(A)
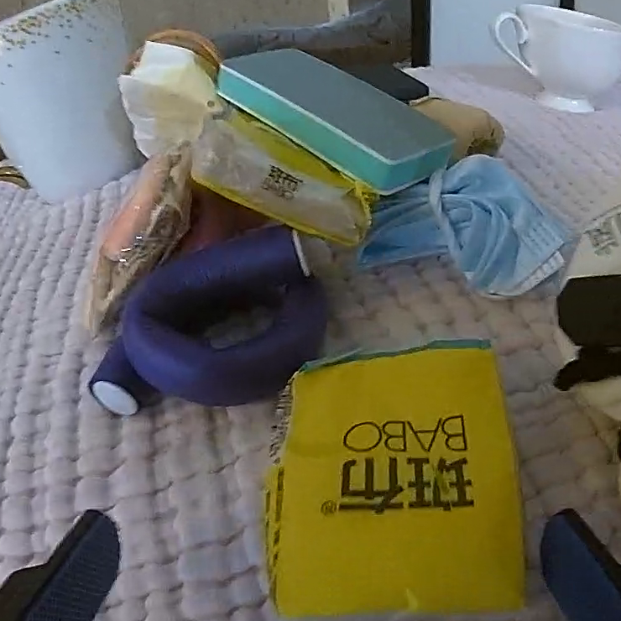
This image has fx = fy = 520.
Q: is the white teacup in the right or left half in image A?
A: left
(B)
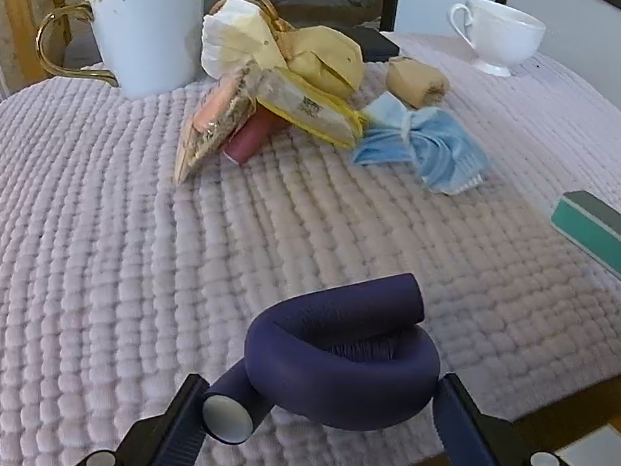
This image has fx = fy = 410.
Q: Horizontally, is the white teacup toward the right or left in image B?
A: right
